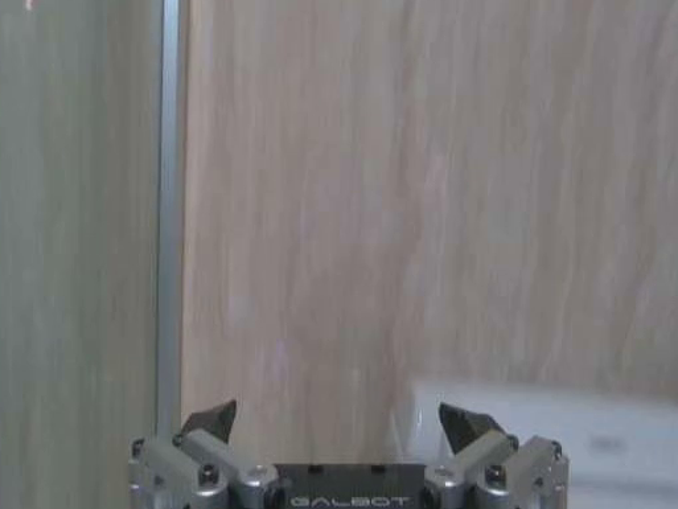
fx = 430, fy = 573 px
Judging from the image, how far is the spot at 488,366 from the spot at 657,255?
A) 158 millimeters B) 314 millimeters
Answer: B) 314 millimeters
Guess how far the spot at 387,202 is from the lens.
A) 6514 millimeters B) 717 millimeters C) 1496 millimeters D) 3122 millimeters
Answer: B) 717 millimeters
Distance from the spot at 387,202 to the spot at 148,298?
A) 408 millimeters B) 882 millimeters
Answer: A) 408 millimeters
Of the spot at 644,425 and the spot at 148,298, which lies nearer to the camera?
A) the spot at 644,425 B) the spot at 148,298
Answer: A) the spot at 644,425
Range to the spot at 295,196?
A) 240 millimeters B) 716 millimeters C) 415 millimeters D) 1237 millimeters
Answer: B) 716 millimeters
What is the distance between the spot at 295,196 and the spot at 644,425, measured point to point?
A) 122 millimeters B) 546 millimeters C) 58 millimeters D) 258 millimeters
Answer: B) 546 millimeters
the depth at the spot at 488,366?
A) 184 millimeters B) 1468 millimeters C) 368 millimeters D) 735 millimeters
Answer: D) 735 millimeters
